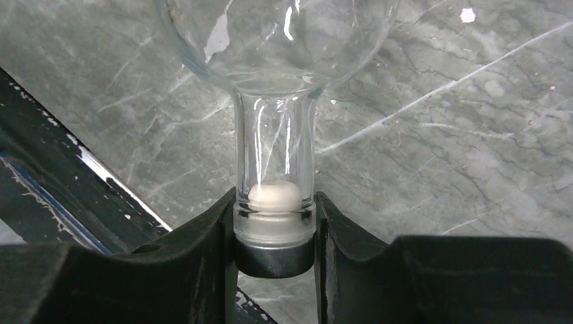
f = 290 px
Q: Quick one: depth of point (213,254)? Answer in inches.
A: 3.5 inches or so.
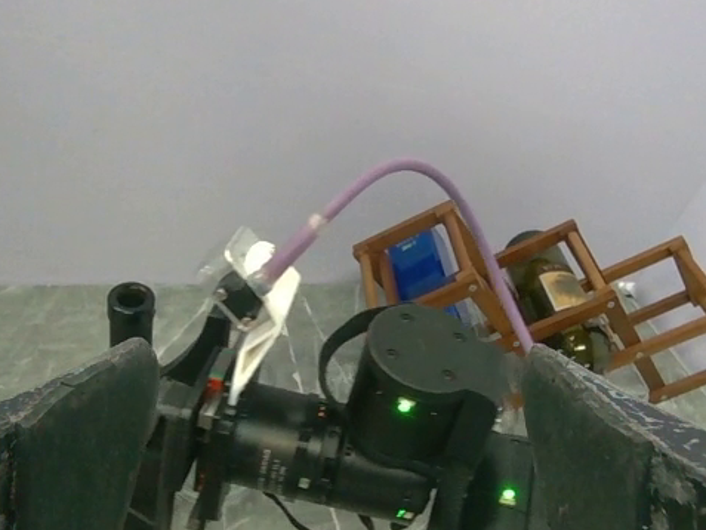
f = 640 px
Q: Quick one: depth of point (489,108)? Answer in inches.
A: 31.6 inches or so.
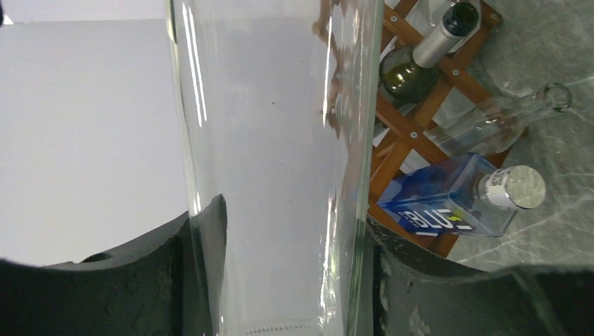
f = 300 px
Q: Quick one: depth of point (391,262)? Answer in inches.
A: 3.0 inches or so.
